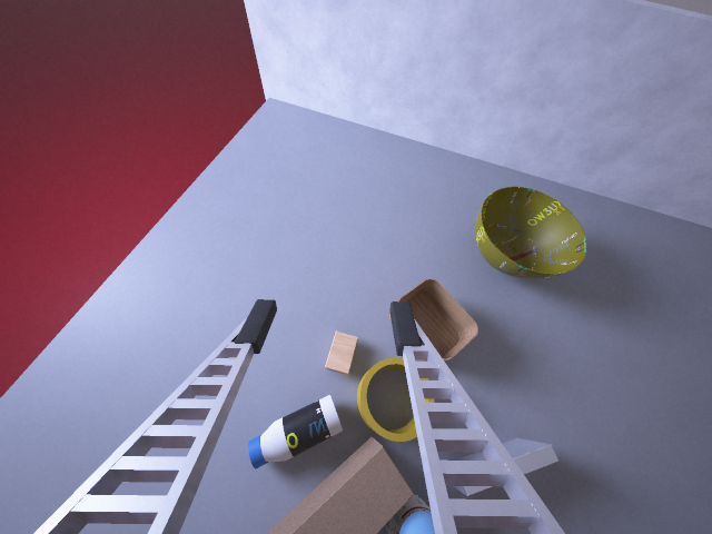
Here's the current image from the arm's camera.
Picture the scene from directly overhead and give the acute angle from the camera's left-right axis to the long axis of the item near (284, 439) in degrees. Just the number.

24

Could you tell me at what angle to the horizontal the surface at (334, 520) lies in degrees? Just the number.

0

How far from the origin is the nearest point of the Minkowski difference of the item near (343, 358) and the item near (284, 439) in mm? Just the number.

30

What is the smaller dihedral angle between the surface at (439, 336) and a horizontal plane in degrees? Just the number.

0

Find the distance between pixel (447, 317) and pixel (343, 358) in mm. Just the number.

175

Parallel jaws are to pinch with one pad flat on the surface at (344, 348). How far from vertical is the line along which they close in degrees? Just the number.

0

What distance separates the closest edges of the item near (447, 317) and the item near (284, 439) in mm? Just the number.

133

